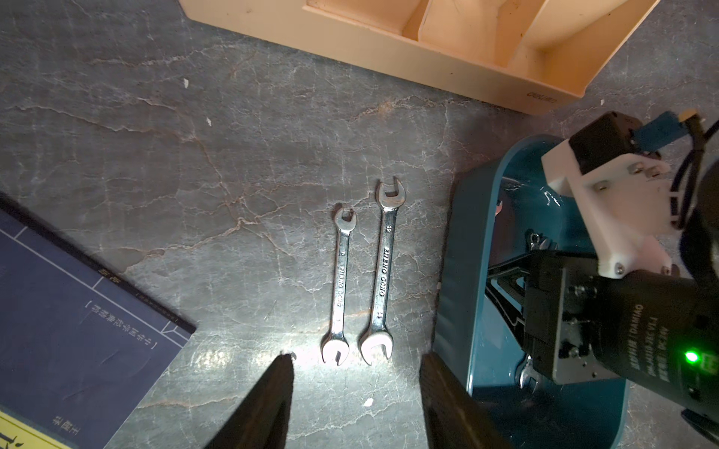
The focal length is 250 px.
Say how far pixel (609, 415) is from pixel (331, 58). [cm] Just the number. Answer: 36.9
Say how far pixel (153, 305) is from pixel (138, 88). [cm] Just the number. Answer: 14.3
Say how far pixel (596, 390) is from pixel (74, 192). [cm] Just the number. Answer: 44.2
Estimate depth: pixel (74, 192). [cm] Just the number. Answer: 16.8
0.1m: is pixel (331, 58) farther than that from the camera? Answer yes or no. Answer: yes
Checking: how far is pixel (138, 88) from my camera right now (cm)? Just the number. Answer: 17.7
